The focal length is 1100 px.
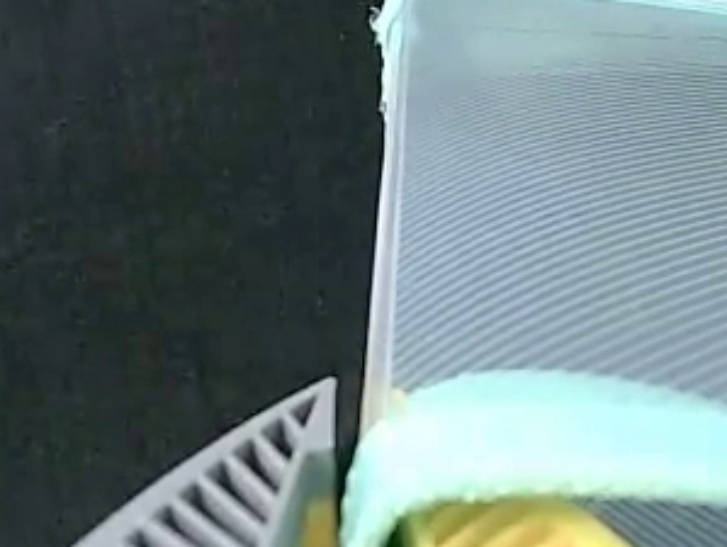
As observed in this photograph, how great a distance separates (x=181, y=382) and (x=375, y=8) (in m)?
0.108

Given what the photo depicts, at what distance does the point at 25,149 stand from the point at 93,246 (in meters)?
0.031

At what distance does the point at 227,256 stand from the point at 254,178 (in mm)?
21

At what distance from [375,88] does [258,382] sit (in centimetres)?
8.1

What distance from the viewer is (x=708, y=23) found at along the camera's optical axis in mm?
262

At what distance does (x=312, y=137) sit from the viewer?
0.285 metres

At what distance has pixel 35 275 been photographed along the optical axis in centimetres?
29.0

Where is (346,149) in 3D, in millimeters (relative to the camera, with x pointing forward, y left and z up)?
(284, 4, 32)

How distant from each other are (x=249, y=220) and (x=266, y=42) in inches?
1.83

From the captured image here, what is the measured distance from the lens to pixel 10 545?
0.947 ft

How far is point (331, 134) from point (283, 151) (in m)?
0.013

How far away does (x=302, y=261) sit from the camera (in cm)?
28.4

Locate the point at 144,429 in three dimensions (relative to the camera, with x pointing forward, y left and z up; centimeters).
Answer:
(28.6, 5.6, -4.0)

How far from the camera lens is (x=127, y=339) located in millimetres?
287

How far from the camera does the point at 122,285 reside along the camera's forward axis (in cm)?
28.8

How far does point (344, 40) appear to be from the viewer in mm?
285

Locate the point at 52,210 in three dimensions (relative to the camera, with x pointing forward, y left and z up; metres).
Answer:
(0.291, 0.081, 0.016)

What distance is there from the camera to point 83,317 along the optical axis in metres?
0.289
